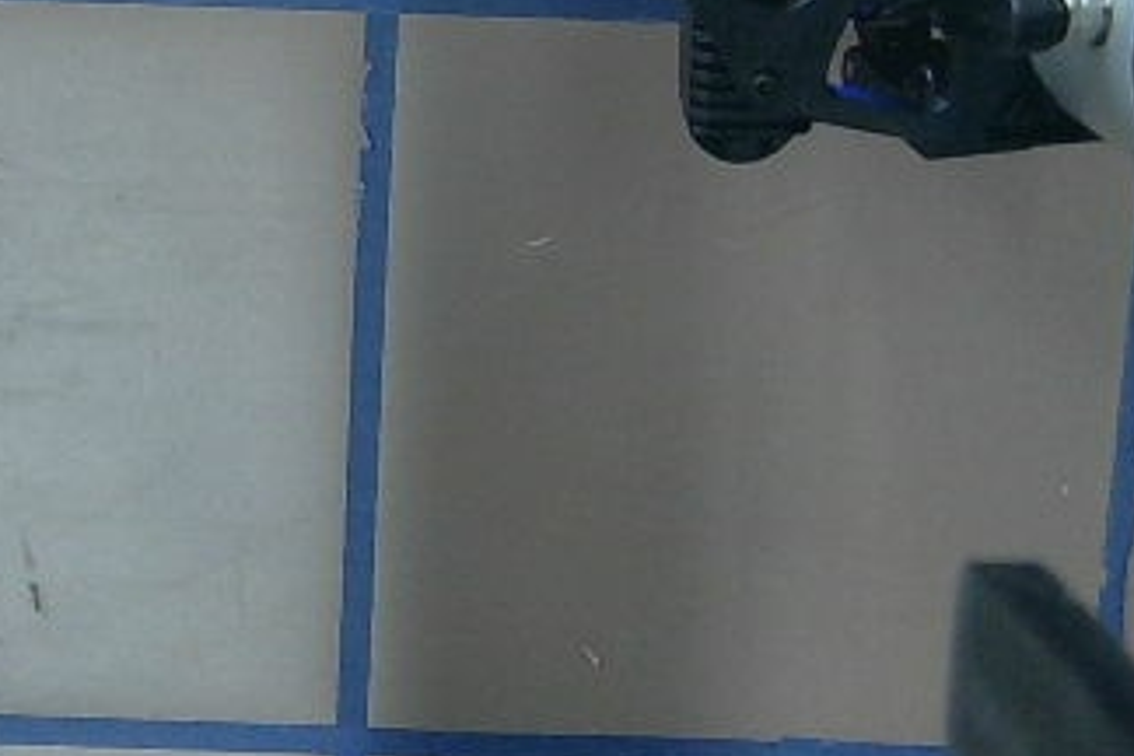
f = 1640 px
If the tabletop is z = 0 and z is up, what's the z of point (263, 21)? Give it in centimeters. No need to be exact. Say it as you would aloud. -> Zero centimetres.
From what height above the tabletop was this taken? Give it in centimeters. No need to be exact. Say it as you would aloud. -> Fifty centimetres.
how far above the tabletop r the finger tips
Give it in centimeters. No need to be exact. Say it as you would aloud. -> Thirty-five centimetres.
